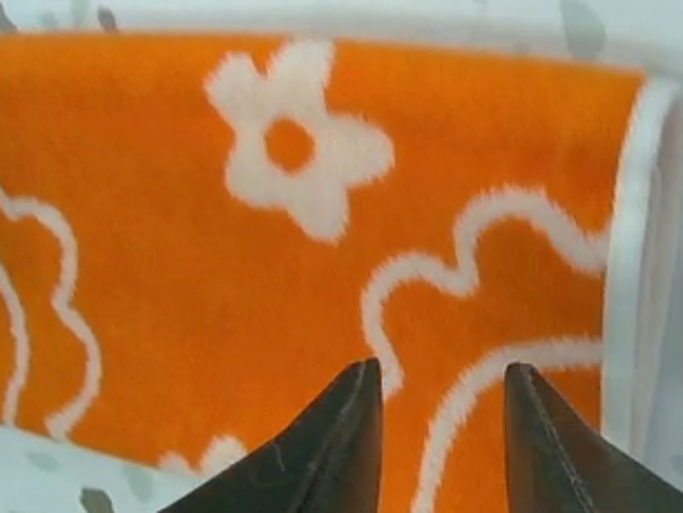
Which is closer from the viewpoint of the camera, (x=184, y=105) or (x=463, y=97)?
(x=463, y=97)

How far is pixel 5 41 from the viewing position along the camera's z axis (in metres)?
0.263

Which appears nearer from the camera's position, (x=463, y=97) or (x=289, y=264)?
(x=463, y=97)

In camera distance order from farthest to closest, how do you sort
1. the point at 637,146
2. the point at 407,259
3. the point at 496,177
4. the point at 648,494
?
the point at 407,259 → the point at 496,177 → the point at 637,146 → the point at 648,494

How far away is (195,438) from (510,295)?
10.9 centimetres

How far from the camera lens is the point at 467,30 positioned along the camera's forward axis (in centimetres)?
20.6

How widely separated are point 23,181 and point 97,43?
0.171ft

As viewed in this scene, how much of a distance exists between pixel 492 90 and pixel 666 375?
77 mm

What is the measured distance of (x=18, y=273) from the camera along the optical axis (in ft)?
0.933

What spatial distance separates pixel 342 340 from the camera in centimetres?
22.1

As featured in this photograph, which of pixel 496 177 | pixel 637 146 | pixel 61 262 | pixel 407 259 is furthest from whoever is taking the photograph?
pixel 61 262

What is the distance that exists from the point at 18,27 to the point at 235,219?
11.0 centimetres

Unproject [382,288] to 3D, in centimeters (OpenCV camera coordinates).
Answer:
(1.0, 0.8, 21.2)

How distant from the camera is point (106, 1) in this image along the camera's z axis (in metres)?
0.266

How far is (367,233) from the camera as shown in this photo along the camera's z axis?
211mm

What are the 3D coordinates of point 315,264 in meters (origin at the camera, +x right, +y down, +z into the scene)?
(-0.006, 0.002, 0.222)

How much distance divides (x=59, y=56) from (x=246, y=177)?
6.8 centimetres

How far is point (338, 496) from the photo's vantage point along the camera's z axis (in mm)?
92

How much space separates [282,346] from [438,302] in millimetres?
50

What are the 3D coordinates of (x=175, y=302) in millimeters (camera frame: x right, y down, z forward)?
(-45, 13, 249)

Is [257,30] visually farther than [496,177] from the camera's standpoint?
Yes

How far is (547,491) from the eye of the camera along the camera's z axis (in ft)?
0.293

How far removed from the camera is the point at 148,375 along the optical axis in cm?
25.9
